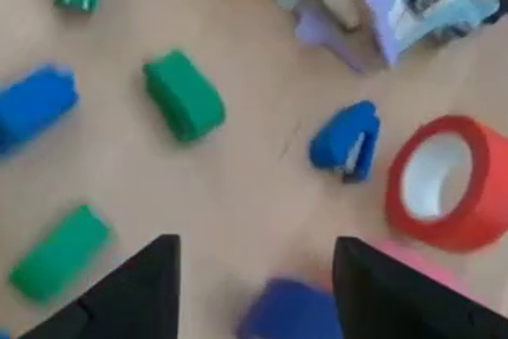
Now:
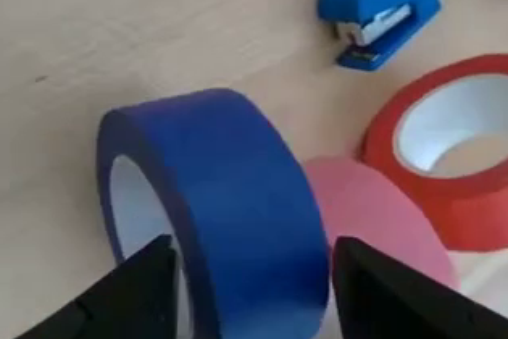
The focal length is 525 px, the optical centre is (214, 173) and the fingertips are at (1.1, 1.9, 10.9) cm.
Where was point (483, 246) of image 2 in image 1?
[489, 238]
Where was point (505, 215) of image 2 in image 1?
[489, 216]
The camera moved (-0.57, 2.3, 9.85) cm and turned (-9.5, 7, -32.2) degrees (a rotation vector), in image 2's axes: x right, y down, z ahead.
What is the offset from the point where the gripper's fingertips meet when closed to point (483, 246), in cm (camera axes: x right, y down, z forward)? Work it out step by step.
In image 1: (489, 238)
Lens distortion: small
With the camera's turn undone = (489, 238) rotated by (9.5, -7, 32.2) degrees = (362, 263)
Shift in x = 362 − 483 = -121 px
Pixels from centre = 362 − 214 = 148 px
Depth = (focal length × move right − pixels from centre × move ahead) ÷ shift = (525 × (-0.57) − 148 × 9.85) ÷ (-121) = (-299.25 − 1457.8) ÷ (-121) = -1757.05 ÷ (-121) = 14.5 cm
Right of the camera = (x − centre x) × depth ÷ focal length = (483 − 214) × 14.5 ÷ 525 = 7.4 cm
Down from the camera = (y − centre y) × depth ÷ focal length = (246 − 173) × 14.5 ÷ 525 = 2.0 cm
Offset = (right, down, depth) − fingertips = (7.4, 2.0, 14.5) − (1.1, 1.9, 10.9) = (6.3, 0.1, 3.6) cm
Between the fingers? no
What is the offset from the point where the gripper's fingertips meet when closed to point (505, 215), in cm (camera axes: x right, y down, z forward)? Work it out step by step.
In image 1: (489, 216)
Lens distortion: small
With the camera's turn undone = (489, 216) rotated by (9.5, -7, 32.2) degrees = (373, 247)
Shift in x = 373 − 505 = -132 px
Pixels from centre = 373 − 214 = 159 px
Depth = (focal length × move right − pixels from centre × move ahead) ÷ shift = (525 × (-0.57) − 159 × 9.85) ÷ (-132) = (-299.25 − 1566.15) ÷ (-132) = -1865.4 ÷ (-132) = 14.1 cm
Right of the camera = (x − centre x) × depth ÷ focal length = (505 − 214) × 14.1 ÷ 525 = 7.8 cm
Down from the camera = (y − centre y) × depth ÷ focal length = (215 − 173) × 14.1 ÷ 525 = 1.1 cm
Offset = (right, down, depth) − fingertips = (7.8, 1.1, 14.1) − (1.1, 1.9, 10.9) = (6.7, -0.8, 3.2) cm
Between the fingers? no
